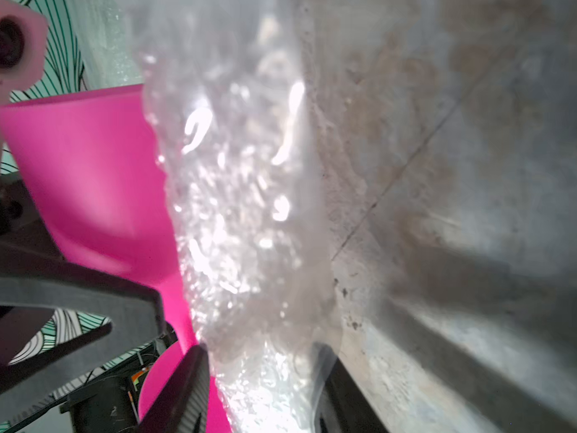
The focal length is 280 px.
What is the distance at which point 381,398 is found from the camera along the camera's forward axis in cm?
10.8

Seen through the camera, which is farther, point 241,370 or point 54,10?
point 54,10

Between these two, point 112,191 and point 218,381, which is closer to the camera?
point 112,191

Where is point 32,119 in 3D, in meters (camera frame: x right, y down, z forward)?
(-0.075, -0.027, 0.072)

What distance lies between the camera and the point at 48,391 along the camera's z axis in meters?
0.085

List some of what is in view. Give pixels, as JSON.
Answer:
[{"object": "wine glass", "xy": [87, 169]}, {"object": "bubble wrap", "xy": [236, 212]}]

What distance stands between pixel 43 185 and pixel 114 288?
3.9 centimetres

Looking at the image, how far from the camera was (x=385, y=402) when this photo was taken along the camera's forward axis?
0.107 m

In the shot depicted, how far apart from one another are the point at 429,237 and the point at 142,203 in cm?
8.5

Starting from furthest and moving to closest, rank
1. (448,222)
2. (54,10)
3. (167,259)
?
1. (54,10)
2. (167,259)
3. (448,222)

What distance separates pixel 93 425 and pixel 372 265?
431 millimetres

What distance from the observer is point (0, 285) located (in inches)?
2.77

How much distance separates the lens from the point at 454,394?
0.086 meters

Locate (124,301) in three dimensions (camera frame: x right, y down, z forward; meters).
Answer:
(-0.052, 0.025, 0.084)

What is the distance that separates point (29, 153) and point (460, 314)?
129 mm

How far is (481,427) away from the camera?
8.4cm

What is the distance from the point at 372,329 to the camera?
101mm

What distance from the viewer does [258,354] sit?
10.1 centimetres
